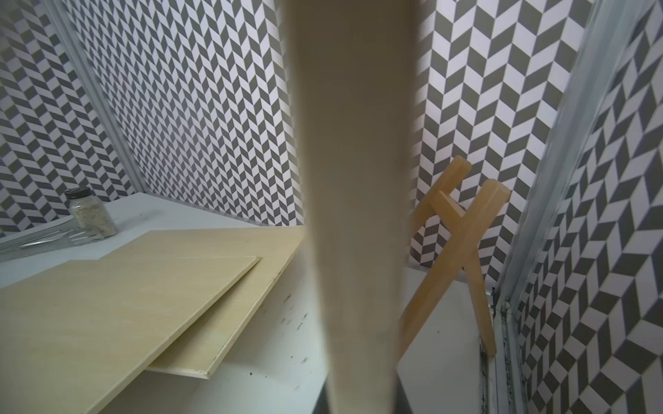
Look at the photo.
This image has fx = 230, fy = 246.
how far away is point column 260, row 163 from the camera in this shot Answer: 564 millimetres
Depth comparison between point column 212, row 121 and point column 226, row 61: which is farther? Answer: point column 212, row 121
Tell me how far into the scene point column 99, row 226 sits, measured from the camera. Answer: 575 millimetres
What's the distance from my viewpoint to point column 67, row 258? Answer: 505 millimetres
Tell me how far into the scene point column 307, row 400 sits, measured from the camera. Answer: 60 millimetres
Say how far point column 307, row 400 is from point column 67, row 258. Answer: 734 millimetres
I need the actual distance from point column 99, row 226 to point column 226, row 61, not the on-screen one. Answer: 496 millimetres
